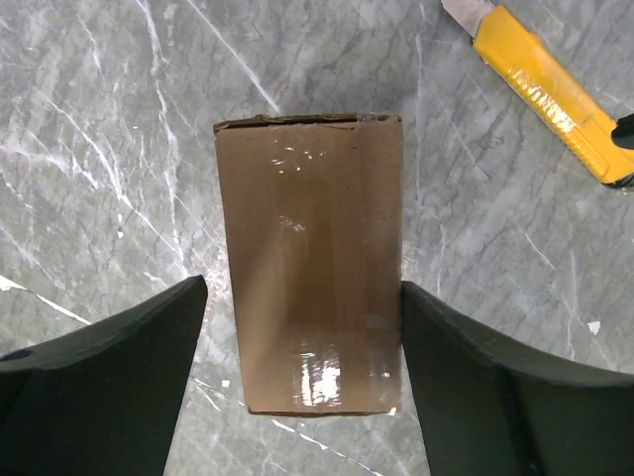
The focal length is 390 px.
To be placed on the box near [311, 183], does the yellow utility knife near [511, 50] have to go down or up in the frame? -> down
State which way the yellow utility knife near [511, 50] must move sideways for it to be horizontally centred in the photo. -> left
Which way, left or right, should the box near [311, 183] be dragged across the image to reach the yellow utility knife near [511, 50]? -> right
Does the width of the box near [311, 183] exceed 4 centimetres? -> Yes
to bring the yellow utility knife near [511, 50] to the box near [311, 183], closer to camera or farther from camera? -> closer
